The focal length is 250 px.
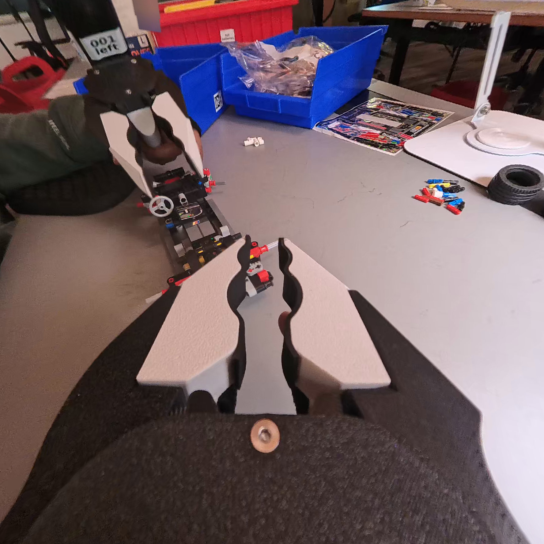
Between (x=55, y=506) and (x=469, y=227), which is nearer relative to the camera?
(x=55, y=506)

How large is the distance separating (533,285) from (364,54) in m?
0.49

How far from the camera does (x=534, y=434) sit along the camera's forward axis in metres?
0.15

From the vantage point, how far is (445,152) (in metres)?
0.35

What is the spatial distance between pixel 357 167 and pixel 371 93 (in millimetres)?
323

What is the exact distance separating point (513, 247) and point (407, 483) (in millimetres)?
291

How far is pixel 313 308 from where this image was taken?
8.7 centimetres

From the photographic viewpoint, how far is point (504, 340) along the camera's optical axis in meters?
0.19

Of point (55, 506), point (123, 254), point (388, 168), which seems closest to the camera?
point (55, 506)

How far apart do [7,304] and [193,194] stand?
216mm

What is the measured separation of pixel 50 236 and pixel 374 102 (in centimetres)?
61.1

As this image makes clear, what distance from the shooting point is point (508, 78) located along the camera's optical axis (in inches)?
78.99

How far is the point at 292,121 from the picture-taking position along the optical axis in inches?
17.63

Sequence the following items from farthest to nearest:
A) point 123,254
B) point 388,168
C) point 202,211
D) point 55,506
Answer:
point 388,168
point 123,254
point 202,211
point 55,506

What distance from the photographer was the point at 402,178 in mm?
327

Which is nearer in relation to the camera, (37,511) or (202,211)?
(37,511)

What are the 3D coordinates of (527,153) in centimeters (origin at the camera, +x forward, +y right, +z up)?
(33.1, 33.9, 15.9)

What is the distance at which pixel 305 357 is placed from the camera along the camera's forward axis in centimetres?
7.1

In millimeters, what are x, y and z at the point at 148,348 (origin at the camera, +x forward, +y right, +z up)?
(71, -36, -22)

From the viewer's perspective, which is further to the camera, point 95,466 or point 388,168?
point 388,168

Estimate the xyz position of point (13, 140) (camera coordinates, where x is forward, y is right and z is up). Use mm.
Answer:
(319, -351, 180)

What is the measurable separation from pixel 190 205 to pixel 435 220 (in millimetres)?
267

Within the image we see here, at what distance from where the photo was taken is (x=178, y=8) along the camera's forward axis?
989mm
